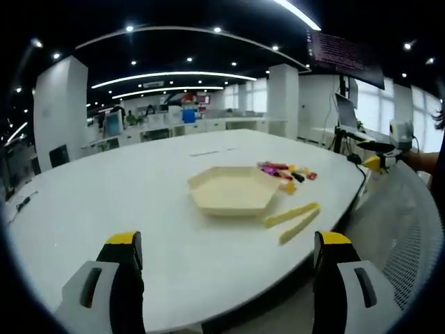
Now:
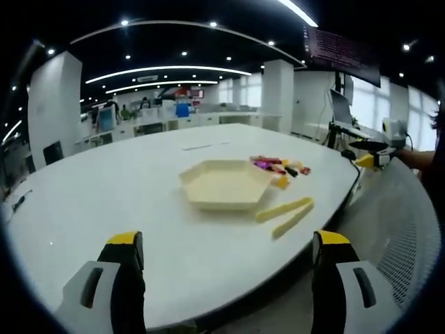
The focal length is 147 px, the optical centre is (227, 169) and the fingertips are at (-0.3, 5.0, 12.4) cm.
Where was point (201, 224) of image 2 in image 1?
[208, 229]
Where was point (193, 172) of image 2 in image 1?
[200, 178]
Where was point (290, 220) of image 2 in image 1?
[297, 225]
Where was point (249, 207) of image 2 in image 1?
[257, 213]
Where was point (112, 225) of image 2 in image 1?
[117, 228]
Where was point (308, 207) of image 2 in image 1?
[314, 212]
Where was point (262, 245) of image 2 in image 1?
[269, 250]
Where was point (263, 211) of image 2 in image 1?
[270, 216]
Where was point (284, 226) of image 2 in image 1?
[291, 231]
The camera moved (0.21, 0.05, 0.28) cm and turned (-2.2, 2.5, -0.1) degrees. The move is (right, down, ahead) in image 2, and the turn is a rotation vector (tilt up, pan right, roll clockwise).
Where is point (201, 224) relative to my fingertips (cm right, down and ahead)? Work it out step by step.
Match in image 1: (208, 229)
Lens distortion: small
Without the rotation = (208, 229) rotated by (2.2, -2.5, 0.1) degrees = (202, 223)
Parallax in x = 202 − 201 = 1 px, too small to triangulate
Estimated depth ≈ 24.2 cm
Right of the camera ≈ -4.5 cm
Down from the camera ≈ 9.5 cm
Offset = (right, down, depth) − fingertips = (-4.5, 9.5, 24.2) − (-0.3, 5.0, 12.4) = (-4.2, 4.5, 11.8) cm
If I closed now, would that point be between the fingertips? no
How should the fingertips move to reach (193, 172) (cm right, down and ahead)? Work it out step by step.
Match in image 1: (200, 178)
Lens distortion: small
Without the rotation = (200, 178) rotated by (2.2, -2.5, 0.1) degrees = (193, 172)
Parallax in x = 193 − 193 = 0 px, too small to triangulate
Estimated depth ≈ 37.4 cm
Right of the camera = (x − centre x) × depth / focal length = (193 − 227) × 37.4 / 147 = -8.7 cm
Down from the camera = (y − centre y) × depth / focal length = (172 − 169) × 37.4 / 147 = 0.8 cm
Offset = (right, down, depth) − fingertips = (-8.7, 0.8, 37.4) − (-0.3, 5.0, 12.4) = (-8.4, -4.2, 25.0) cm
If I closed now, would that point be between the fingertips? no
